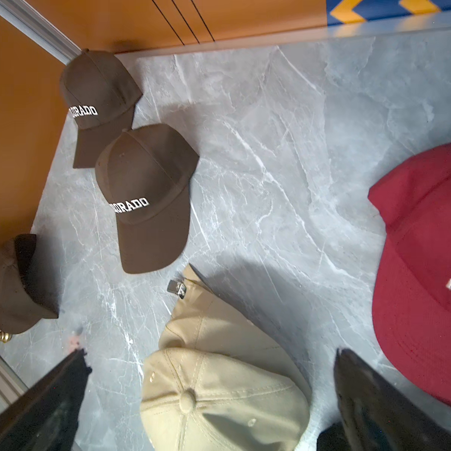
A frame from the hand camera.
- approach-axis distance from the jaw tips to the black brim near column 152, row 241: 0.29 metres.
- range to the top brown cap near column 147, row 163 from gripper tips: 0.31 metres.
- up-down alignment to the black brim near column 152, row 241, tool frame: Down by 0.12 metres.
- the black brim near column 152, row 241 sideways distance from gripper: Left by 0.10 metres.
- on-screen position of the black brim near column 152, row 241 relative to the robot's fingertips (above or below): Above.
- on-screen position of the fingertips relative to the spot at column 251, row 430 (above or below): Above.
